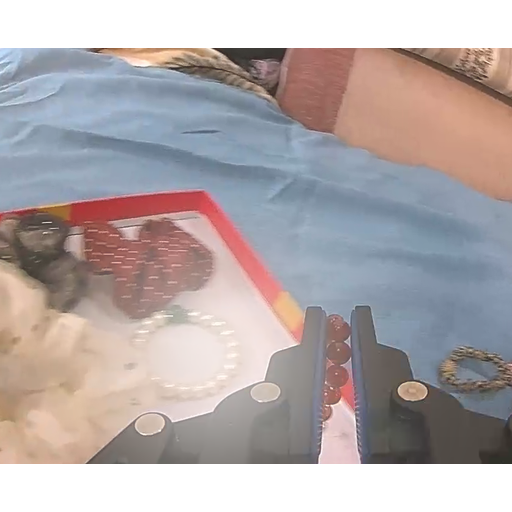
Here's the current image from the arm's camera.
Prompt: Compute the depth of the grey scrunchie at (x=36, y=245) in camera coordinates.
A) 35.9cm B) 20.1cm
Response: B

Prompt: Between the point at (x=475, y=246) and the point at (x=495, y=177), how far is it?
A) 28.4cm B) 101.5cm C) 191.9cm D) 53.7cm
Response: A

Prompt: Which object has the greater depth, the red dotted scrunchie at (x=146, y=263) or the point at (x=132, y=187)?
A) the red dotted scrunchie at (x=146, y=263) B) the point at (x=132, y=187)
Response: B

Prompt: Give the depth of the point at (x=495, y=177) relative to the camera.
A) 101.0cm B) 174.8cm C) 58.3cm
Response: C

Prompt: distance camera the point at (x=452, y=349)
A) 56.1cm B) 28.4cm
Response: B

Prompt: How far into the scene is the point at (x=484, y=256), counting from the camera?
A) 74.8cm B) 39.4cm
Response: B

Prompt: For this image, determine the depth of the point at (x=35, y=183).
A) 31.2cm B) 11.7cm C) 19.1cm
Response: A

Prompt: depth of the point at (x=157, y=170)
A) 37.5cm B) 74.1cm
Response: A

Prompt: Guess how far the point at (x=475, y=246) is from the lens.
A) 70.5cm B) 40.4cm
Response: B

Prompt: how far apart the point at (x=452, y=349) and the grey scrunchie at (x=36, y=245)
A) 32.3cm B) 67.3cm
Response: A

